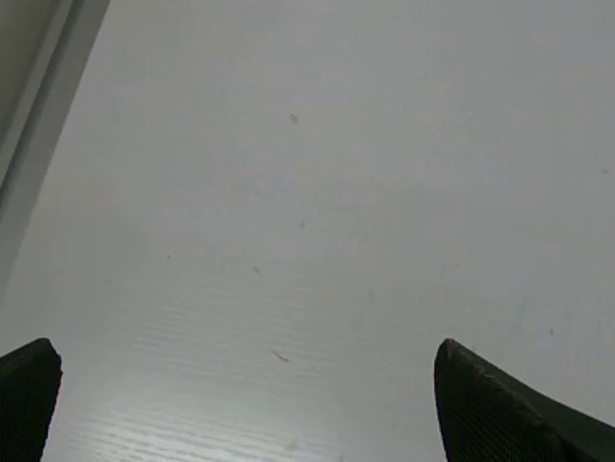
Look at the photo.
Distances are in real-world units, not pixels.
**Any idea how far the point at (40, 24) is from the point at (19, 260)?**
I get 20.6 cm.

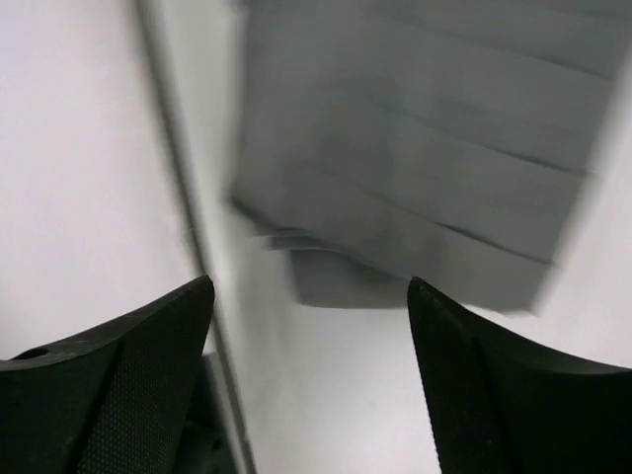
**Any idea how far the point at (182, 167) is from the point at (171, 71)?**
I get 5.8 cm.

